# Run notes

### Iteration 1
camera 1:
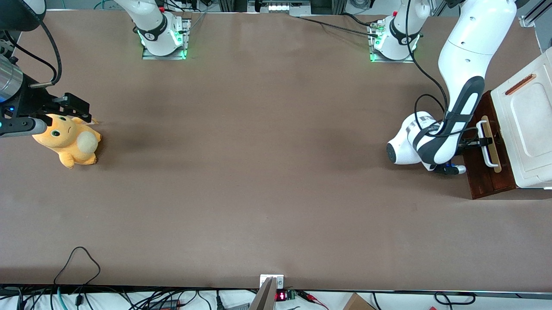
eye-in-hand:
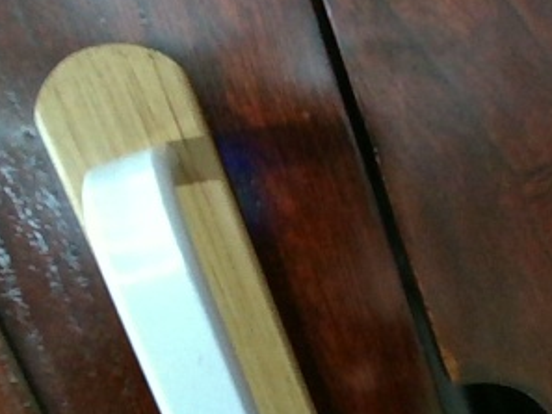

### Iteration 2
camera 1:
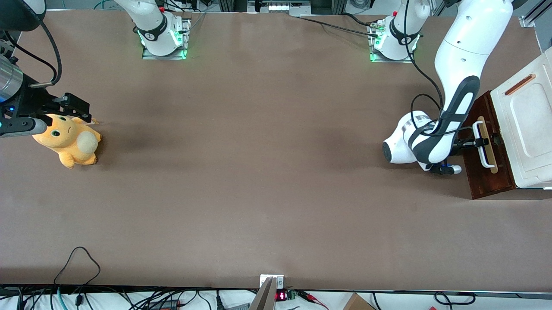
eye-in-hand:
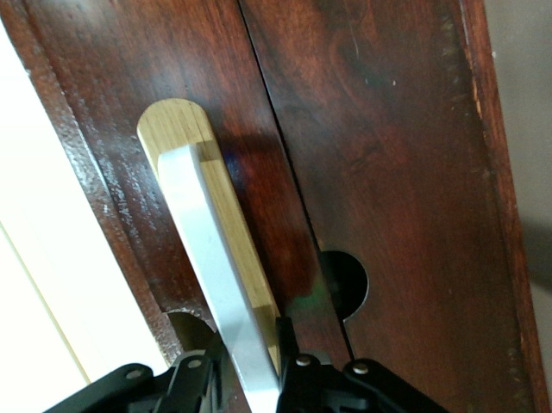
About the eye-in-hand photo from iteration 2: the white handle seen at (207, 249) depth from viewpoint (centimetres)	12
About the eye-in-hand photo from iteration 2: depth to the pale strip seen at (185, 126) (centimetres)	14
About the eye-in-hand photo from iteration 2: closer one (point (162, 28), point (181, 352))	point (162, 28)
